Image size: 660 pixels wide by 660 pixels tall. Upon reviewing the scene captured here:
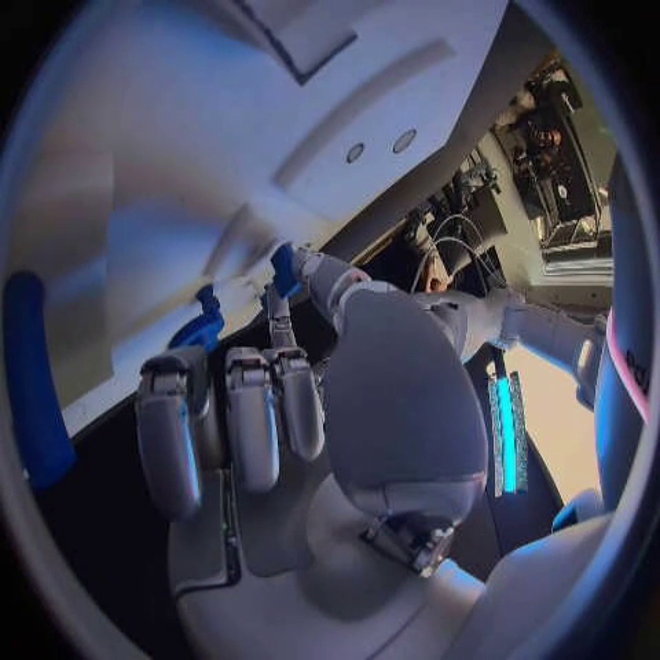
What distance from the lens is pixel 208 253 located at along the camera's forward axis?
0.090m

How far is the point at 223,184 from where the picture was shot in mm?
61

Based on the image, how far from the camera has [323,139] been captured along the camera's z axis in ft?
0.230

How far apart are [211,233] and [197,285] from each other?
0.141 feet

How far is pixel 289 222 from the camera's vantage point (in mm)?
119

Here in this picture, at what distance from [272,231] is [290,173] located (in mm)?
41

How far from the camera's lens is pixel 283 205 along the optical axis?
10.1 cm

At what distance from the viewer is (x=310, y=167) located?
0.080 m

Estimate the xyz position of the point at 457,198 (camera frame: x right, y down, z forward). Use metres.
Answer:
(0.450, -0.359, 0.477)

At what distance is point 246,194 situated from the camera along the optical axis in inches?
2.94

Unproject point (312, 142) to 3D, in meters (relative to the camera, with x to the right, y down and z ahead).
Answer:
(-0.006, -0.070, 0.069)

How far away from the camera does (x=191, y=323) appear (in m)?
0.140

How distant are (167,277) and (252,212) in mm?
54

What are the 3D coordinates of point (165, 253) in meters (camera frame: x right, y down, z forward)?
(-0.072, -0.028, 0.063)

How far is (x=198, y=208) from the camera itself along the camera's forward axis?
0.061 metres
